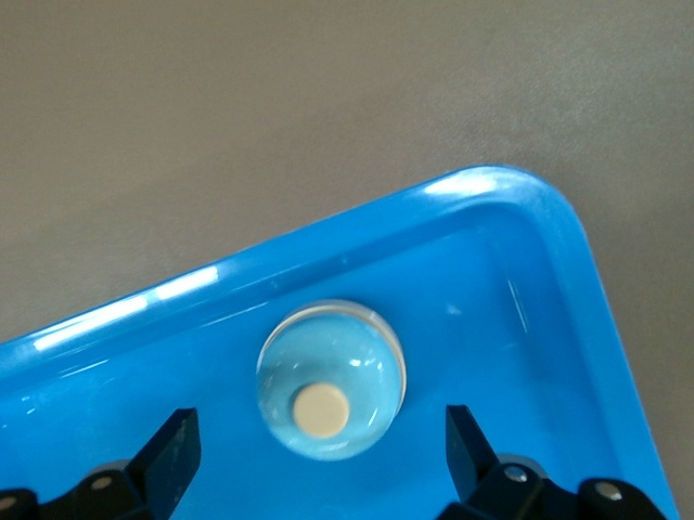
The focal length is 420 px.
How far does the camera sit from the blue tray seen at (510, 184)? Its depth is about 14.9 cm.
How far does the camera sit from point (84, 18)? Its depth is about 18.5 cm.
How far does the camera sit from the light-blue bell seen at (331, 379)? Its depth is about 15.2 cm.
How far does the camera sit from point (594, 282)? Its depth is about 15.1 cm.
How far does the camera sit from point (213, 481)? Its depth is about 19.9 cm.
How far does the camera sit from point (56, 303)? Its depth is about 19.8 cm.
